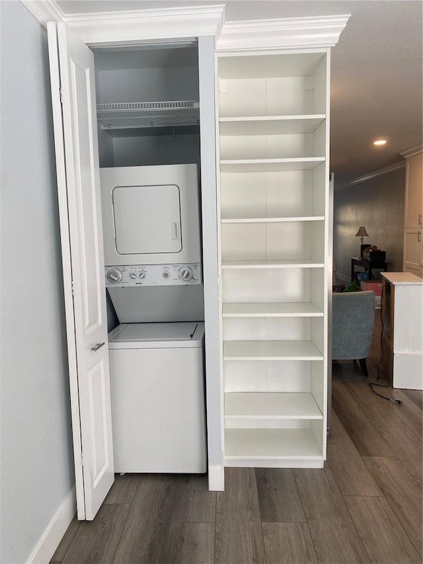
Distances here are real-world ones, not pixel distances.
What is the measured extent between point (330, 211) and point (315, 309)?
560mm

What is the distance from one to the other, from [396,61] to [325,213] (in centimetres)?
119

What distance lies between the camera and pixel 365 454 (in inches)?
107

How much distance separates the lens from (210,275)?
2275mm

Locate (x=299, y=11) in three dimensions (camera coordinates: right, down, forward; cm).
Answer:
(41, -126, 207)

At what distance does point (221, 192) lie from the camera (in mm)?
2740

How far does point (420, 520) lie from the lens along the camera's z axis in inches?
82.4

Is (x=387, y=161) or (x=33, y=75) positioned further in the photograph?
(x=387, y=161)

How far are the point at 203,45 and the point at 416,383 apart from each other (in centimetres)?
306

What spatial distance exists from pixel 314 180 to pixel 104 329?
1.48 m

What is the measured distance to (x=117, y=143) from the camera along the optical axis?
10.0 feet

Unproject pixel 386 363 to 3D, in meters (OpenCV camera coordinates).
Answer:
(1.59, 0.74, 4.02)

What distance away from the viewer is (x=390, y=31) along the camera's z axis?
7.62ft

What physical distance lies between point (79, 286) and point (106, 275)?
0.60 metres

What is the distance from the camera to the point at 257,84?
264 cm

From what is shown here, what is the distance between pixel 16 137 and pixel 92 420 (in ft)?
4.23

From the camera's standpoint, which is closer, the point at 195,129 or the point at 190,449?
the point at 190,449

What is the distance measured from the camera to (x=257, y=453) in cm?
258

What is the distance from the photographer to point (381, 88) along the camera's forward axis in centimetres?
327

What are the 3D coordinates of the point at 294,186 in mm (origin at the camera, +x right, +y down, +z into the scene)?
(509, -584, 2717)

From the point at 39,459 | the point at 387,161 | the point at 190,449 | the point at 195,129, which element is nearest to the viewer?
the point at 39,459

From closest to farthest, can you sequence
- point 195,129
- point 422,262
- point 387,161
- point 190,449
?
point 190,449
point 195,129
point 422,262
point 387,161

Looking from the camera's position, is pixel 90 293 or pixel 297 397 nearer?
pixel 90 293
